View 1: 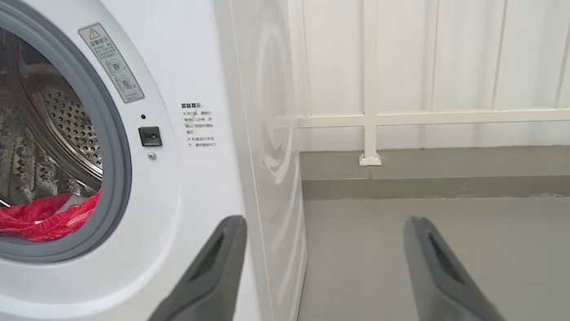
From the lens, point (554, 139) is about 1.42 metres away.
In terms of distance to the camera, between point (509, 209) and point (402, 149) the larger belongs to point (402, 149).
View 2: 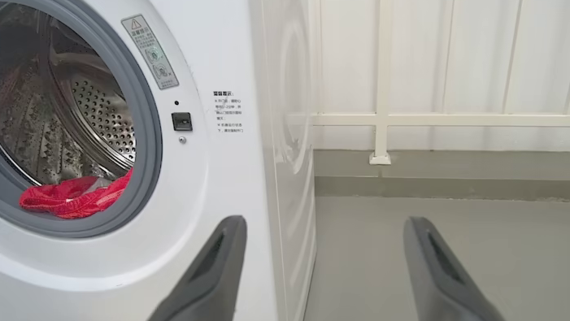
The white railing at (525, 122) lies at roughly 1.31 metres from the camera.
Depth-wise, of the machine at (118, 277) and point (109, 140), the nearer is the machine at (118, 277).
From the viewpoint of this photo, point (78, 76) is 0.92 metres away.
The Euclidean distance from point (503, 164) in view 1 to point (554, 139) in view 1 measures 0.31 metres.
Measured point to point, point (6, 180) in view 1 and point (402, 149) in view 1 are 1.24 metres apart.
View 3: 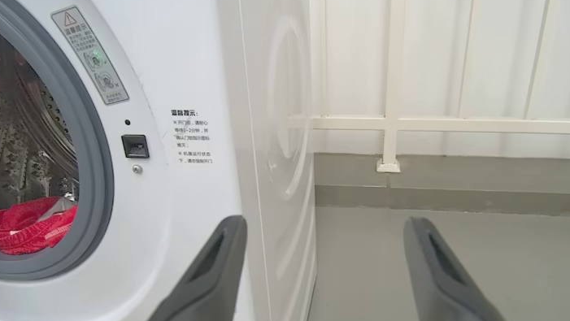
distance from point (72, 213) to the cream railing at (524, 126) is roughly 1.23 metres
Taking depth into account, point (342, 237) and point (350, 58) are 0.61 metres apart.
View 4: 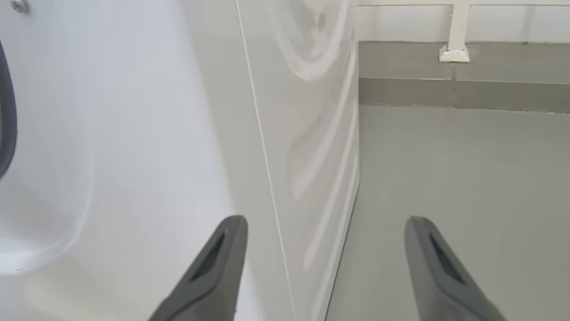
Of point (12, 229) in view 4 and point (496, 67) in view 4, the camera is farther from point (496, 67) in view 4.
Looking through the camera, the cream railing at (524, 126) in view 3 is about 1.19 metres away.
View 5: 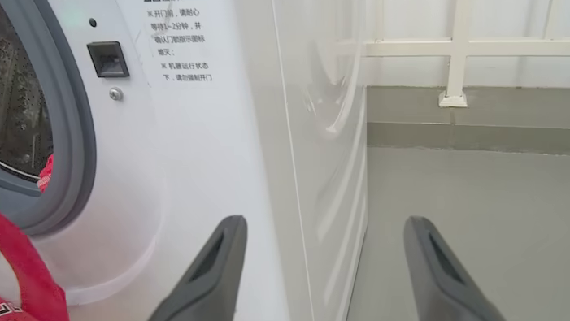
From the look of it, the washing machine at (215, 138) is 0.25 metres from the camera.
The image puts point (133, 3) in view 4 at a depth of 0.18 metres.
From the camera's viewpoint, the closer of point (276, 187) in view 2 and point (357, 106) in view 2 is point (276, 187) in view 2.
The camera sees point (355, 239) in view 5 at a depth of 0.67 metres.
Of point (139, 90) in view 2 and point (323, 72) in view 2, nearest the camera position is point (139, 90) in view 2.
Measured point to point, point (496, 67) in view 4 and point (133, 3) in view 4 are 1.04 metres apart.
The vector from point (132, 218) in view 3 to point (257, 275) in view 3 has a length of 0.14 metres.
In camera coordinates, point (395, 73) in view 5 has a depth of 1.25 metres.
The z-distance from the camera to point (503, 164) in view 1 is 1.30 metres.
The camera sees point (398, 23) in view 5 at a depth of 1.20 metres.
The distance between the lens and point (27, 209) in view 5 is 0.38 metres.
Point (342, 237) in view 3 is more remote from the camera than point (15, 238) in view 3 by 0.58 metres.
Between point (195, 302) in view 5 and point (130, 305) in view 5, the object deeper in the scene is point (130, 305) in view 5.
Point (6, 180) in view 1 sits 0.79 metres from the camera.
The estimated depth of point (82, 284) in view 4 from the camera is 0.34 metres.
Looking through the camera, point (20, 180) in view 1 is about 0.81 metres away.
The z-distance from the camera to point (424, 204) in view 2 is 1.27 metres.
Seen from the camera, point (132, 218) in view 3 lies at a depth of 0.41 metres.
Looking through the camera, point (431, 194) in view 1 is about 1.28 metres away.
